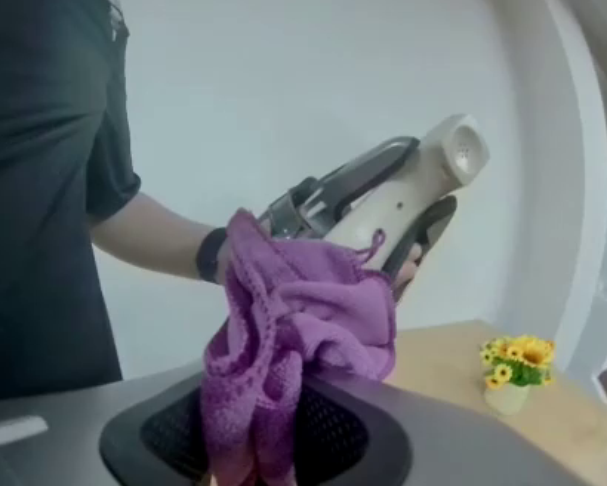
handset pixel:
[416, 177]
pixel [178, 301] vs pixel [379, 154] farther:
pixel [178, 301]
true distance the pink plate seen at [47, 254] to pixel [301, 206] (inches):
pink plate not visible
